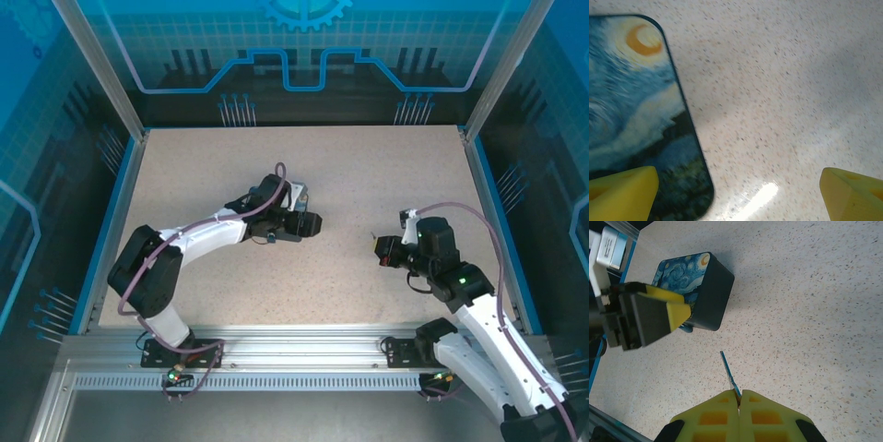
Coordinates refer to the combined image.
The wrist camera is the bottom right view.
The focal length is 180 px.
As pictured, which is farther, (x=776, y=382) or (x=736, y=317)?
(x=736, y=317)

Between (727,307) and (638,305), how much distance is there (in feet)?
0.631

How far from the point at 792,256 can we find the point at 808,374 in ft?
0.639

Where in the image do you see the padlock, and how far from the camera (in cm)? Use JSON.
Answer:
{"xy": [684, 328], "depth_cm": 38.7}

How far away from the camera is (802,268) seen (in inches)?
11.38

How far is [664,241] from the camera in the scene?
600mm

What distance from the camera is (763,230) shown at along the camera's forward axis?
0.359 metres

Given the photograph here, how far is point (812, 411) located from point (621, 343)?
243mm

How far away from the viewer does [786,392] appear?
25.1 cm

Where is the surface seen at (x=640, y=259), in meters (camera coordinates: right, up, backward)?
(-0.368, 0.279, -0.679)

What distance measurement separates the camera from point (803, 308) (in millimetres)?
270

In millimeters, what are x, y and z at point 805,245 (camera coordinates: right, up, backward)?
(115, 146, -297)

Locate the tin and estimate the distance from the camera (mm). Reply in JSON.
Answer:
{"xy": [711, 294], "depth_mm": 318}

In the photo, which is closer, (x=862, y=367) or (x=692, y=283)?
(x=862, y=367)

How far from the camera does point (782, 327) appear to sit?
0.280 metres

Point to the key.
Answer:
(728, 370)

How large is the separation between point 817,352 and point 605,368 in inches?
25.96

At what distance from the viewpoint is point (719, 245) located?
427mm

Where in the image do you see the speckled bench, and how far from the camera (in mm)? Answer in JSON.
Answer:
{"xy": [809, 313], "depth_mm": 263}

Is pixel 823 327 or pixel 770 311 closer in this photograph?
pixel 823 327

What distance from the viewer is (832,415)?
214 mm
